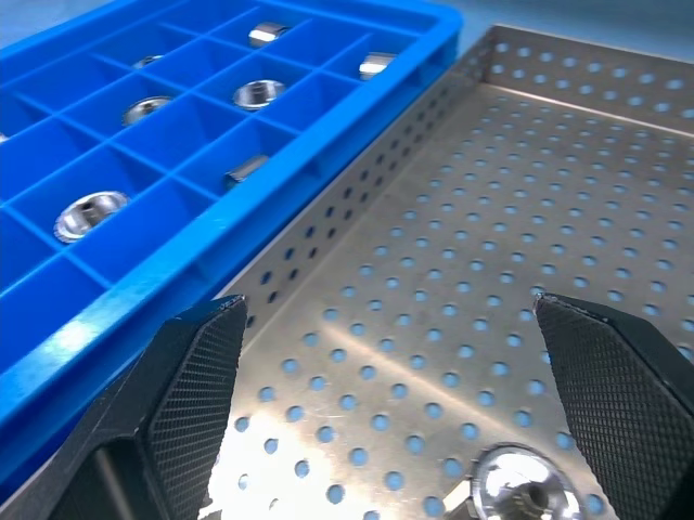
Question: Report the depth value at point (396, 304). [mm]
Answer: around 210 mm

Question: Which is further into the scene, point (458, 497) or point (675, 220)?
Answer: point (675, 220)

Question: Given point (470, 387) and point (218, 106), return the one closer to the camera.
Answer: point (470, 387)

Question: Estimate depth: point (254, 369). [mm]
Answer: around 194 mm

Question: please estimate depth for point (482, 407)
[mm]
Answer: around 177 mm

